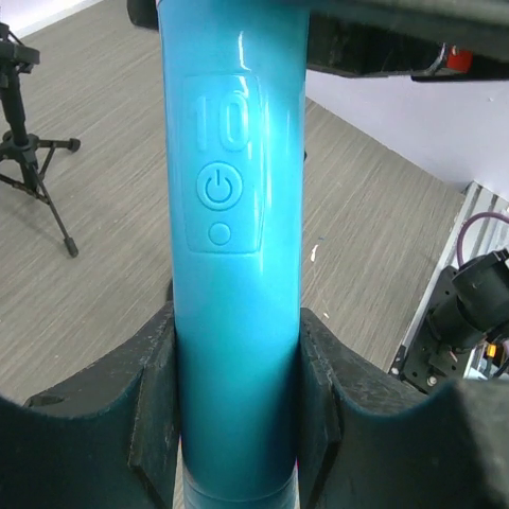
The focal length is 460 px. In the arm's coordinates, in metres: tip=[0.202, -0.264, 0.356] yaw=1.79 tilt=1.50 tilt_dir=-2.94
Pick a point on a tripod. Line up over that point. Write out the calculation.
Tripod: at (20, 145)
Spot straight below the gripper: (236, 312)
Offset right in the image ≈ -0.183 m
Offset up in the image ≈ 0.298 m
Image right, in the arm's axes = (cos(yaw), sin(yaw)) = (cos(1.79), sin(1.79)) = (-0.217, 0.976)
Image up, in the arm's axes = (-sin(yaw), cos(yaw)) = (-0.976, -0.217)
Move = offset right * image right + offset up * image up = -0.183 * (-0.217, 0.976) + 0.298 * (-0.976, -0.217) = (-0.251, -0.243) m
Goal = tip + move = (0.202, -0.264) + (-0.251, -0.243) = (-0.049, -0.507) m
Distance to move = sqrt((-0.251)^2 + (-0.243)^2) = 0.349 m
Already lined up (within 0.02 m)? 0.349 >= 0.02, so no
